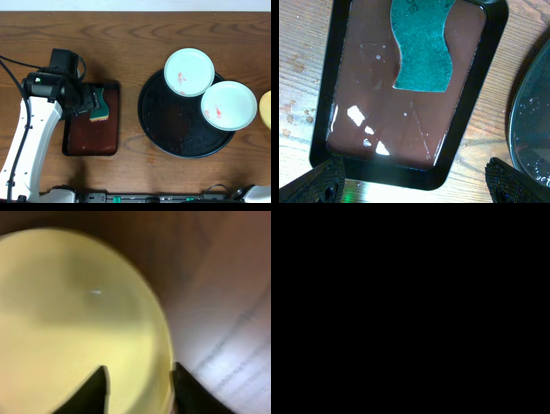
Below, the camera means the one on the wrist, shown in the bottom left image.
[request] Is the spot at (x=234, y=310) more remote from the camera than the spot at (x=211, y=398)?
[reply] Yes
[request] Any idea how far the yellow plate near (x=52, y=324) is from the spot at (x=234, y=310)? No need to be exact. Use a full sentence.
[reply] The real-world distance between the yellow plate near (x=52, y=324) and the spot at (x=234, y=310) is approximately 14 centimeters.
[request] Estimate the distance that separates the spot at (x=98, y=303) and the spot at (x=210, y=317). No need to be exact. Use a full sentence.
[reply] The spot at (x=210, y=317) lies at a distance from the spot at (x=98, y=303) of about 9 centimeters.
